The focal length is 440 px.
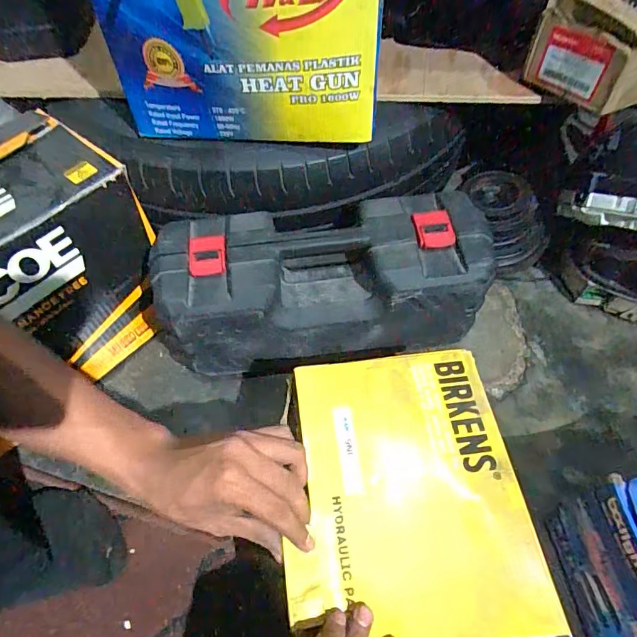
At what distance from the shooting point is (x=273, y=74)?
40.4 centimetres

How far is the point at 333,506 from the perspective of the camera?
0.358 m

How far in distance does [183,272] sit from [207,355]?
0.099 meters

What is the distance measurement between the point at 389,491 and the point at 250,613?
19.2 centimetres

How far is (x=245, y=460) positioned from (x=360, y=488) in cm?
10.5

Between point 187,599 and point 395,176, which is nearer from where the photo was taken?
point 187,599

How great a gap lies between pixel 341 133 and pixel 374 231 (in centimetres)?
10.5

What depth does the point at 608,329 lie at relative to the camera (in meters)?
0.568

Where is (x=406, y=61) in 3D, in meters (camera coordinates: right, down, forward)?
(0.110, -0.320, 0.555)

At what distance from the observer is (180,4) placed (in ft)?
1.158

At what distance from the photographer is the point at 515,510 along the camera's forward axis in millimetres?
347

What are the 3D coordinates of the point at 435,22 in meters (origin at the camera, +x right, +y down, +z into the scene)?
(0.145, -0.367, 0.556)

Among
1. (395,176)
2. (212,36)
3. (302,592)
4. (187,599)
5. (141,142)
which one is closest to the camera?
(302,592)

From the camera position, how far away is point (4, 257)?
1.258ft

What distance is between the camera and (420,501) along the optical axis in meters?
0.358

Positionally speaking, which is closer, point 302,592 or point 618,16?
point 302,592

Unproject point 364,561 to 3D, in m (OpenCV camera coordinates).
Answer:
(0.036, 0.190, 0.343)

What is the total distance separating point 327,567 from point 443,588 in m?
0.088

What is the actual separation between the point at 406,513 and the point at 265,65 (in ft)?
1.321

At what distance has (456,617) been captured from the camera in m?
0.321

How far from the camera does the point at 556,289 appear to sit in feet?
1.989

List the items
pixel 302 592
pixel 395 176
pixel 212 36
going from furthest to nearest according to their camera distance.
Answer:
1. pixel 395 176
2. pixel 212 36
3. pixel 302 592

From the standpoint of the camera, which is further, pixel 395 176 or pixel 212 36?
pixel 395 176
